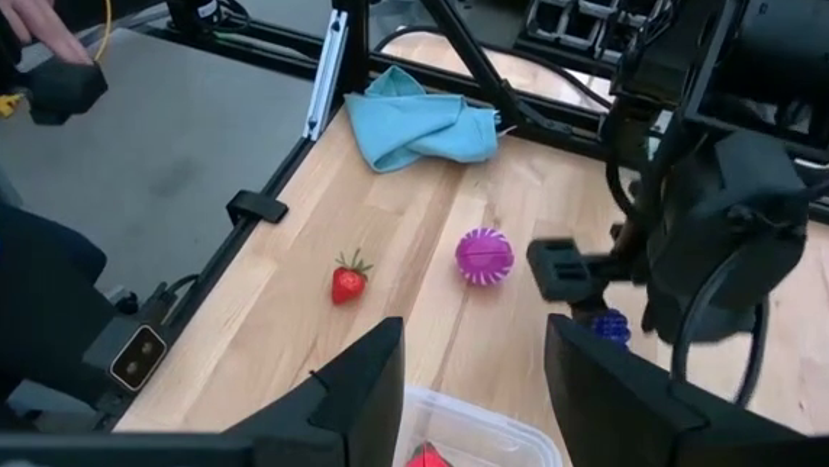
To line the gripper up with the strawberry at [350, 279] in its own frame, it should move 8.4 centimeters to the left and 11.7 centimeters down.
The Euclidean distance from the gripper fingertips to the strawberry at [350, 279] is 33.3 centimeters.
